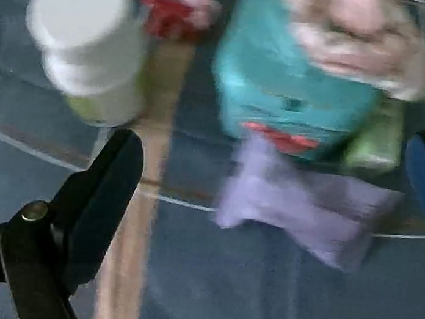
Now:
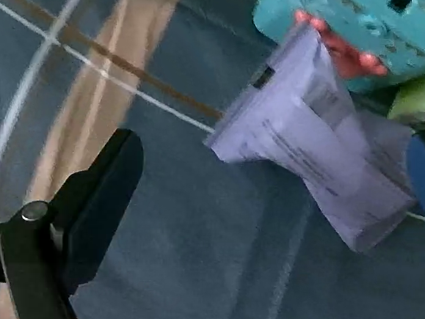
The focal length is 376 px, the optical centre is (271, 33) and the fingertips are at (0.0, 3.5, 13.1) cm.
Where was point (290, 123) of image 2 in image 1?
[254, 193]
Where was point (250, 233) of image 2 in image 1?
[258, 273]
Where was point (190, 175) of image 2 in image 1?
[205, 242]
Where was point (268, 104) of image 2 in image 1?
[239, 184]
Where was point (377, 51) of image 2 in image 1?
[301, 133]
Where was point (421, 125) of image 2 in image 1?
[362, 170]
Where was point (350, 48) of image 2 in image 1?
[283, 136]
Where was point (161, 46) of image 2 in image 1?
[167, 163]
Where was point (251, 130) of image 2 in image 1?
[235, 204]
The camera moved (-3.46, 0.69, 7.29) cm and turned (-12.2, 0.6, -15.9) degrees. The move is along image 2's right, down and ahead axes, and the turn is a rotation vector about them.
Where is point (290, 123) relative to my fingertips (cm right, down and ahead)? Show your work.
Same point in image 1: (254, 193)
Lens distortion: too large to triangulate
Depth ≈ 12.9 cm
Right of the camera = (x - centre x) · depth / focal length = (290 - 271) · 12.9 / 376 = 0.7 cm
Down from the camera = (y - centre y) · depth / focal length = (123 - 33) · 12.9 / 376 = 3.1 cm
From the fingertips = (right, down, depth) - fingertips = (0.7, 3.1, 12.9) - (0.0, 3.5, 13.1) = (0.7, -0.4, -0.2) cm
Between the fingers? yes
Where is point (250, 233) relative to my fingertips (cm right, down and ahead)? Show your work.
Same point in image 1: (258, 273)
Lens distortion: too large to triangulate
Depth ≈ 14.6 cm
Right of the camera ≈ -0.9 cm
Down from the camera ≈ 8.6 cm
From the fingertips = (right, down, depth) - fingertips = (-0.9, 8.6, 14.6) - (0.0, 3.5, 13.1) = (-0.9, 5.1, 1.5) cm
Between the fingers? no
